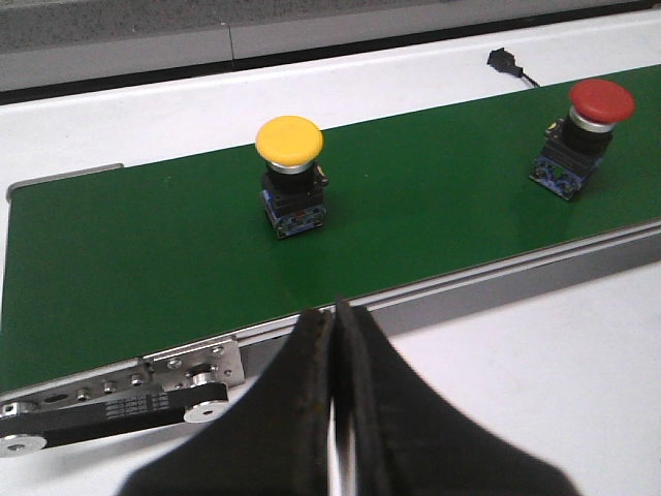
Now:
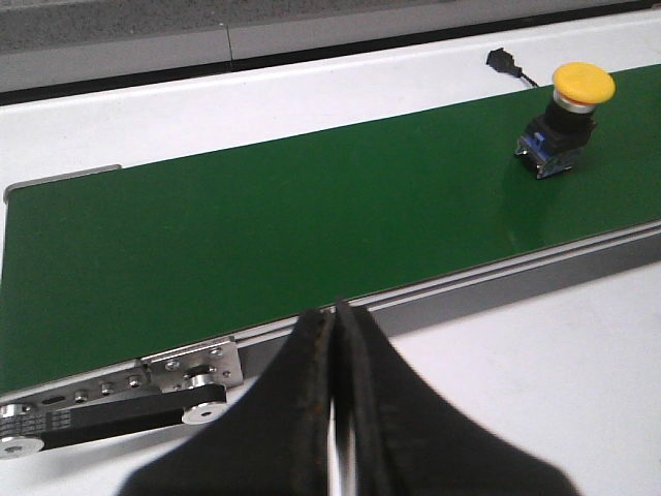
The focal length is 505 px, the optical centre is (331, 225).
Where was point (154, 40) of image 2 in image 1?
[155, 40]
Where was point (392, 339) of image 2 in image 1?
[392, 339]
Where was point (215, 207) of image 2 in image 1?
[216, 206]
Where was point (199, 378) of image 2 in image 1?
[201, 377]
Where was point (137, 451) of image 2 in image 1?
[140, 449]
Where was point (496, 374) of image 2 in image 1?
[497, 373]
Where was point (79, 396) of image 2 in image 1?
[81, 394]
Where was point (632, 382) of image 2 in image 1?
[633, 382]
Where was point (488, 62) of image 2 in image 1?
[489, 62]
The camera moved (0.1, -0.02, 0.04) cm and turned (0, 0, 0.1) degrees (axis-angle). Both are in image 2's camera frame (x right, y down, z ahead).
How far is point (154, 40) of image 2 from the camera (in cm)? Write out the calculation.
Same point in image 1: (155, 40)
Lens distortion: small
Corrected for the turn = (155, 40) rotated by (0, 0, -0.1) degrees = (155, 40)
Shift in x = 155 − 154 = 1 px, too small to triangulate
Depth by eye ≈ 50.2 cm
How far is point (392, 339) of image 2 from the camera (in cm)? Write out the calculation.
Same point in image 1: (392, 339)
Lens distortion: small
Corrected for the turn = (392, 339) rotated by (0, 0, -0.1) degrees = (392, 339)
Shift in x = 392 − 392 = 0 px, too small to triangulate
Depth by eye ≈ 36.5 cm
